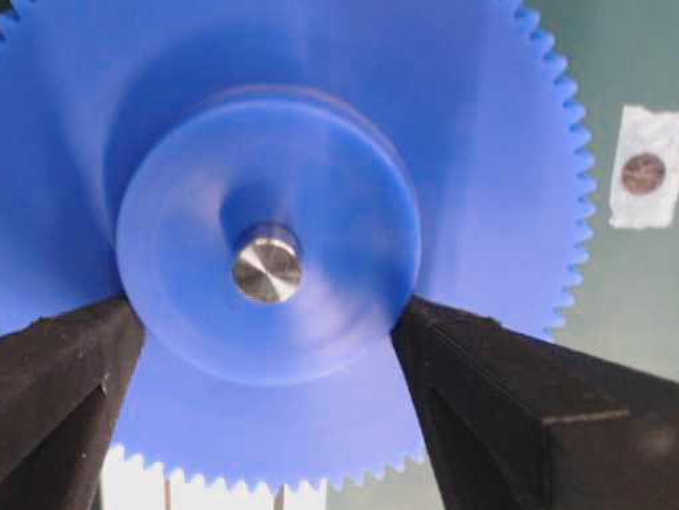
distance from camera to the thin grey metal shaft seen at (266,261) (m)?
0.142
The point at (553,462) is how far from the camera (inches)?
3.8
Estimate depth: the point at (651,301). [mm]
224
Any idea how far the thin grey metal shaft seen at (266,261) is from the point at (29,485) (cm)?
5.2
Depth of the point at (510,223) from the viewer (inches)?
6.4
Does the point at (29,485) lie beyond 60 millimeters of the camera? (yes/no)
yes
